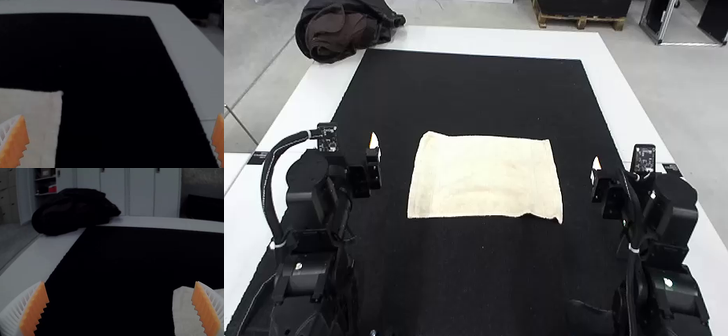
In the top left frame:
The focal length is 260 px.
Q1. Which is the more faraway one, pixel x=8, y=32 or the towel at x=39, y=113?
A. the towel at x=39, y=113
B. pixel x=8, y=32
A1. B

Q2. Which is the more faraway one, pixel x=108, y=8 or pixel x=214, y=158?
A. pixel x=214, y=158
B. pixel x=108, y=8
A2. B

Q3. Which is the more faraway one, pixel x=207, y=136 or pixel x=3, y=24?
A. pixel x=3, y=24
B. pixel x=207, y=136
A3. A

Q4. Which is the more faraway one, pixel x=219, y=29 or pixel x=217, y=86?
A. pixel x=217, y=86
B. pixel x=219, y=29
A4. B

